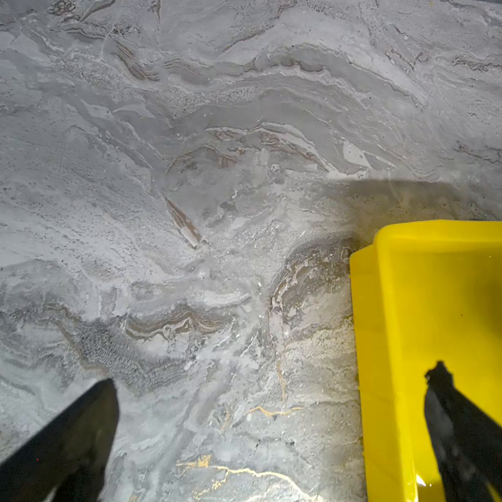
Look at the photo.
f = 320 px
[request] In the direction the gripper is pointing, how far off is the yellow bin at (443, 276)?
[reply] 20.1 cm
[request] How much do the fingers need to go left or right to get in line with the yellow bin at (443, 276)?
[reply] 16.9 cm to the right
